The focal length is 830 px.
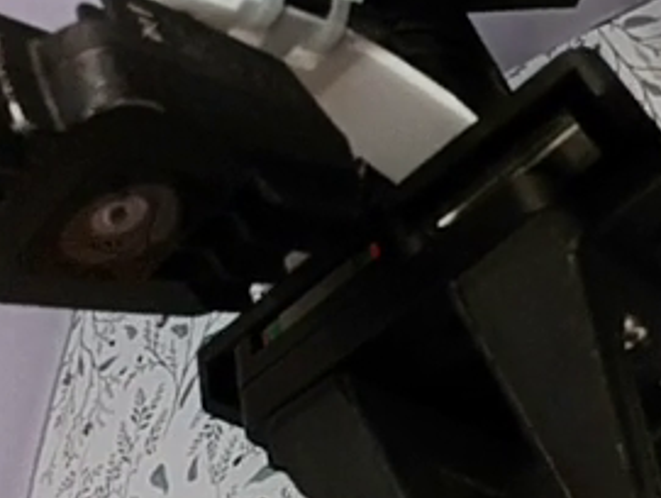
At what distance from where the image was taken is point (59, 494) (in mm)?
729

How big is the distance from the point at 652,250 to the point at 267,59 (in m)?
0.08

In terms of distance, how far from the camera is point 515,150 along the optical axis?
0.449ft

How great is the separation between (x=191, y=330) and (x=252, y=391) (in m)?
0.60

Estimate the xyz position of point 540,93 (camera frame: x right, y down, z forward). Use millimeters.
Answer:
(35, -26, 133)

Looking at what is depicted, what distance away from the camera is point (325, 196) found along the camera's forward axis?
107mm

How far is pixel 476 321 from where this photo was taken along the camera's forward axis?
123mm

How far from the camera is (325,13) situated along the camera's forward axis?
117 millimetres

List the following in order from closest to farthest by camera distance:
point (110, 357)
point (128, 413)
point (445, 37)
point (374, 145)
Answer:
point (374, 145) < point (445, 37) < point (128, 413) < point (110, 357)

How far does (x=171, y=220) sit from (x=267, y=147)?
0.01 meters

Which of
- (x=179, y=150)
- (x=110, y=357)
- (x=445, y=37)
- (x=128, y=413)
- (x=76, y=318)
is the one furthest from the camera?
(x=76, y=318)

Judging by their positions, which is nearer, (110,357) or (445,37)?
(445,37)

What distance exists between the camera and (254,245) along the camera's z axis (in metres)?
0.11

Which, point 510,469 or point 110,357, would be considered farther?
point 110,357

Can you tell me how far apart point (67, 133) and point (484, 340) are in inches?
2.75

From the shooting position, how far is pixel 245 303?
0.392 ft

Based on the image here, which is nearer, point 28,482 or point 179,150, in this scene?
point 179,150

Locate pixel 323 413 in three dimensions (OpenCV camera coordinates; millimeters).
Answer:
(-2, 27, 137)

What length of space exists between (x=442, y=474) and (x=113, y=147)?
0.08 m

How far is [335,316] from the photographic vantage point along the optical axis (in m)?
0.14

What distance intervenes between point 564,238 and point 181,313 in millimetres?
56

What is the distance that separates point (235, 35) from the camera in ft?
0.36

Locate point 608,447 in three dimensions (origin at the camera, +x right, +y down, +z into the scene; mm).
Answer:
(38, 28, 108)
